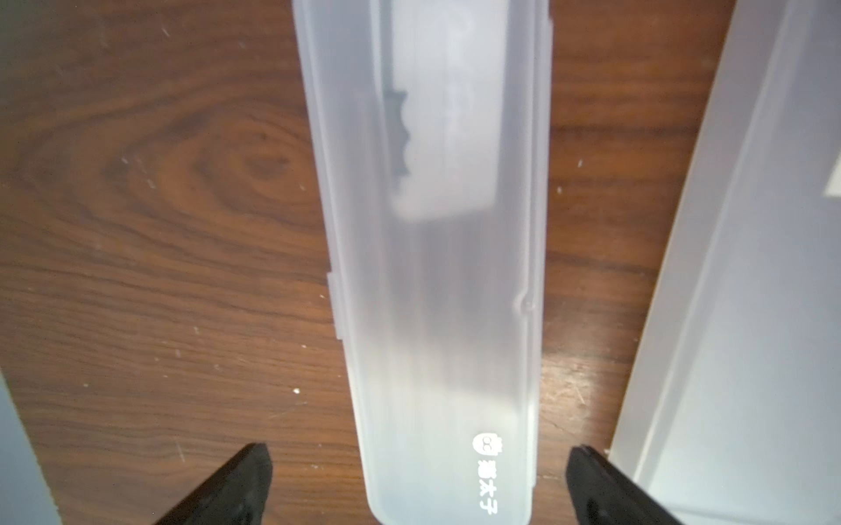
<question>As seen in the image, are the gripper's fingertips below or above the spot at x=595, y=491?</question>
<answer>above</answer>
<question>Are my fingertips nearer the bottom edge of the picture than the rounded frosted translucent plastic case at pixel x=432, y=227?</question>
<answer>yep</answer>
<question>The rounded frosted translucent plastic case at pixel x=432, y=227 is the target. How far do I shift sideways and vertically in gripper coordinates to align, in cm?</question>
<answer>right: 0.4 centimetres, up: 5.2 centimetres</answer>
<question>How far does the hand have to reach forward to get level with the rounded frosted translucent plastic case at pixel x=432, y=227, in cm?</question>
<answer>5.2 centimetres</answer>
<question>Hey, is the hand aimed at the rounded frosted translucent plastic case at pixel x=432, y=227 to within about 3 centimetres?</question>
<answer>nope</answer>
